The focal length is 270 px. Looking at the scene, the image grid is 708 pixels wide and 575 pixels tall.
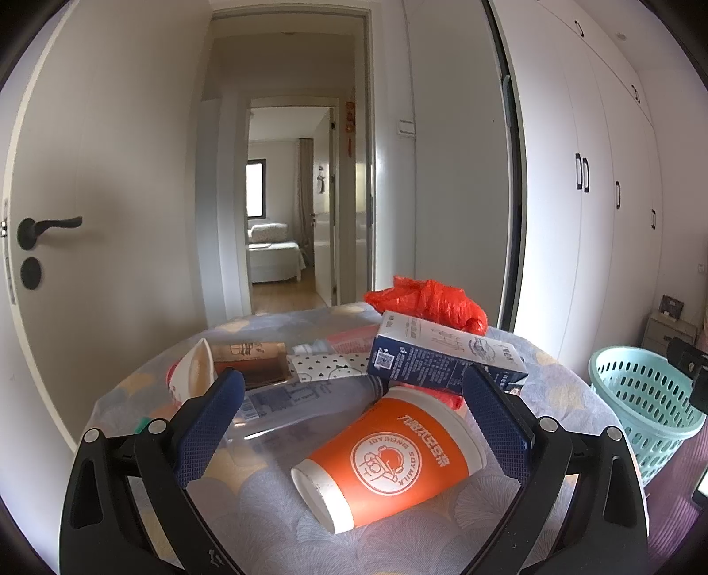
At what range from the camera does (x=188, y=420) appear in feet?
0.219

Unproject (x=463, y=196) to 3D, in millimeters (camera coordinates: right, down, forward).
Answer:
(351, -309, 785)

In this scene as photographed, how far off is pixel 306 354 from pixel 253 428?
10.7 centimetres

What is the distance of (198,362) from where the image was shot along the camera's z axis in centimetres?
17.7

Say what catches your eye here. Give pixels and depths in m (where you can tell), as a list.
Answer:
- blue-and-white carton (447, 358): 0.193 m
- red plastic bag (429, 301): 0.260 m
- orange paper cup (390, 460): 0.140 m
- clear plastic bottle (292, 398)
- patterned tablecloth (275, 522)

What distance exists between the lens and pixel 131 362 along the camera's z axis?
0.517 m

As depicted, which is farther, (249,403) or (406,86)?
(406,86)

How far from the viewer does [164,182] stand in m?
0.699

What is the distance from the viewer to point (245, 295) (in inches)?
87.94

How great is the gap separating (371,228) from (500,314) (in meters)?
0.629

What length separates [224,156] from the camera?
1883mm

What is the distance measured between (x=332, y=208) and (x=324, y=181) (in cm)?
40.8

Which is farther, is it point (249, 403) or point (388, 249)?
point (388, 249)

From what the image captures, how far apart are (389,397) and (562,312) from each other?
0.844 m

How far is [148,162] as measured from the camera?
569 millimetres

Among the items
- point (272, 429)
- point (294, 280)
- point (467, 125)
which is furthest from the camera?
point (294, 280)

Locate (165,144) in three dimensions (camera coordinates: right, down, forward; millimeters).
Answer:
(-642, -503, 657)

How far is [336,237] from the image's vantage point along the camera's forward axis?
7.860 feet
